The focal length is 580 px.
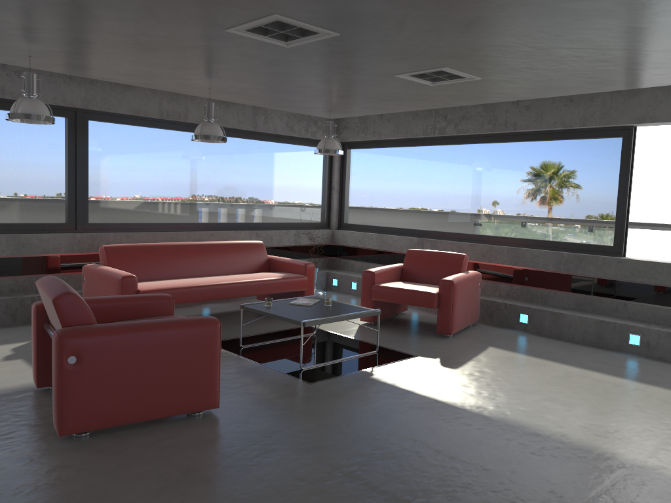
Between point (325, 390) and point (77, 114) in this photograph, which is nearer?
point (325, 390)

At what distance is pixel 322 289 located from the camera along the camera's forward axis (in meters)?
9.49

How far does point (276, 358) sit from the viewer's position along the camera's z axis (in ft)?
17.9

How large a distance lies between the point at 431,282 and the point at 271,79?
322 cm

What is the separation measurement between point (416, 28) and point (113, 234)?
5001mm

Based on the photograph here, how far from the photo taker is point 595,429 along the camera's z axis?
158 inches

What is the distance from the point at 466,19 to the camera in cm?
355

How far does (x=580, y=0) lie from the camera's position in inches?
124

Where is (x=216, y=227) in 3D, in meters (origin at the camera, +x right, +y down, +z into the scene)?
(-1.73, -0.35, 8.46)

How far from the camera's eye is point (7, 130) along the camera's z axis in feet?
21.4

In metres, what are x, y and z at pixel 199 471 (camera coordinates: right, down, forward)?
(-0.74, 1.21, 3.18)

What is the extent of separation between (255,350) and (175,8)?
3275 millimetres

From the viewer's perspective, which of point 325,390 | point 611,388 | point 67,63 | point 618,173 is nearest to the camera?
point 325,390

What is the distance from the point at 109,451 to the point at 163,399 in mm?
486

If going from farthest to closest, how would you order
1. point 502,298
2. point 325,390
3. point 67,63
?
point 502,298
point 67,63
point 325,390

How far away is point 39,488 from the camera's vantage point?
2.94 m

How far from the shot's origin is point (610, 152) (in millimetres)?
6802

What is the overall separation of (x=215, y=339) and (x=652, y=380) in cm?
390

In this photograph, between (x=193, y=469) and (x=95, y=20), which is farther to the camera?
(x=95, y=20)

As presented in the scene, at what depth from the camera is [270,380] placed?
189 inches

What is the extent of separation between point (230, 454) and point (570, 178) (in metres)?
5.54

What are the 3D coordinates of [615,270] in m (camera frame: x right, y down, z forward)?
(3.19, 0.21, 6.63)

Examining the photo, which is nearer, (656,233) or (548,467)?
(548,467)
